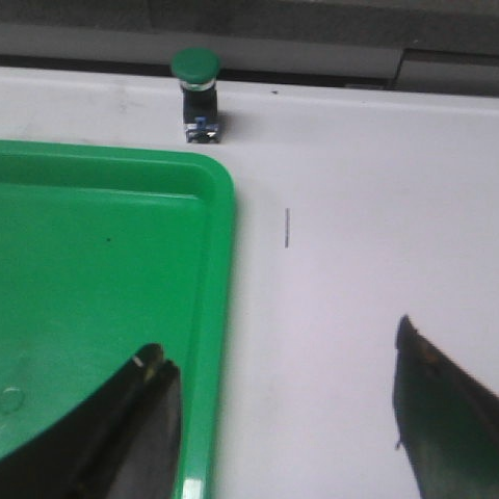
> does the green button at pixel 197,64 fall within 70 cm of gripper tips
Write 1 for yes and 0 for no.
1
